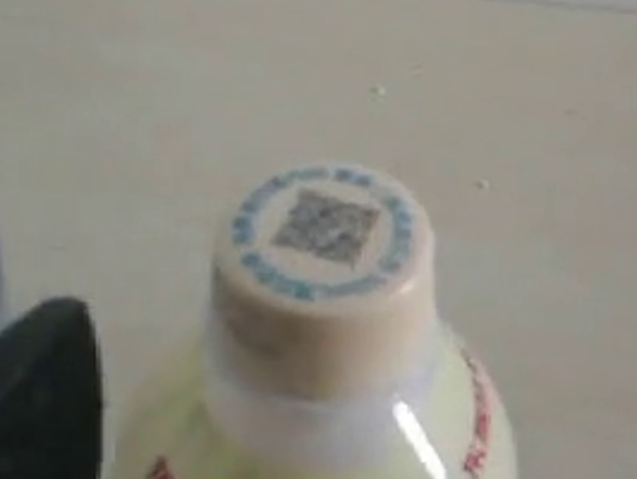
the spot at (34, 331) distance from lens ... 11.2 centimetres
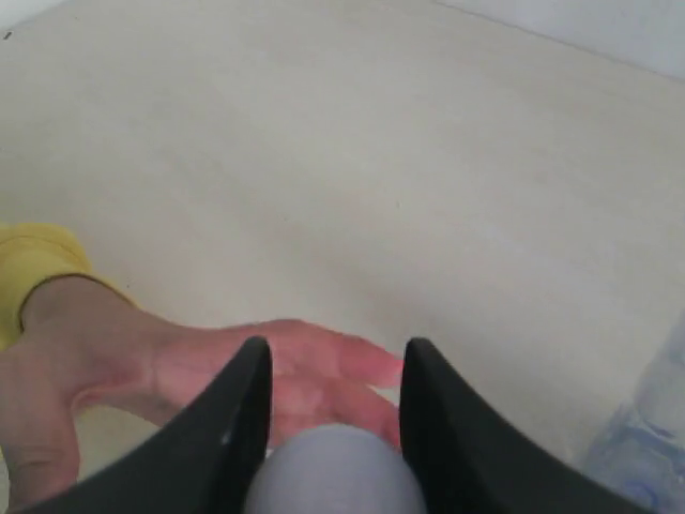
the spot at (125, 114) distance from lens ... 56.3 centimetres
